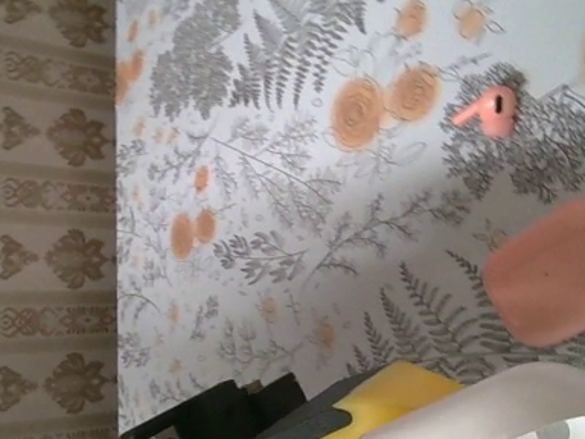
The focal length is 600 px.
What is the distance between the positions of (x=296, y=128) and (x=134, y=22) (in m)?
0.310

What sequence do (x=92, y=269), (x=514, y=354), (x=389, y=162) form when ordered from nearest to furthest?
(x=514, y=354) < (x=389, y=162) < (x=92, y=269)

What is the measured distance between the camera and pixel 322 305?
1.189 ft

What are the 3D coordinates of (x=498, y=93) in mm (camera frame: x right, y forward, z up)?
(87, 265, 53)

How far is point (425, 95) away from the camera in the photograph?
0.312m

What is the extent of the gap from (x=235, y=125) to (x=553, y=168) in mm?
250

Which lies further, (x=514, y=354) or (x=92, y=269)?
(x=92, y=269)

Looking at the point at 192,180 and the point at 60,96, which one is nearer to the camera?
the point at 192,180

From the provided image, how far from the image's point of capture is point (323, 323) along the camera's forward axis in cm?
36.0

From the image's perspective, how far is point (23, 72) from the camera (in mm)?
652

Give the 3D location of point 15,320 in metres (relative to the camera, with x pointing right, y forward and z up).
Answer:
(-0.300, 0.614, -0.109)

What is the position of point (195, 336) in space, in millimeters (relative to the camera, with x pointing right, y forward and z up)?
(-80, 479, -96)

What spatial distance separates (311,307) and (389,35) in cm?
16.2

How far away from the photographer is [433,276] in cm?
30.0

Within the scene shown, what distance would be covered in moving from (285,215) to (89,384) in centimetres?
39.3

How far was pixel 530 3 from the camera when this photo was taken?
0.892ft

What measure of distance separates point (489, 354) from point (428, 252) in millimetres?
58

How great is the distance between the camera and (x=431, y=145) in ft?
1.009

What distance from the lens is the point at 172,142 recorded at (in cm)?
52.9

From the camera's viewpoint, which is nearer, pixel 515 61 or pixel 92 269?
pixel 515 61

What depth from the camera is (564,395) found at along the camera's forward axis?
0.345 ft

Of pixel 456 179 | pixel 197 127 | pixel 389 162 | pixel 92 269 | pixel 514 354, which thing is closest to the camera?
pixel 514 354

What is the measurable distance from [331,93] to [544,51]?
13.3cm
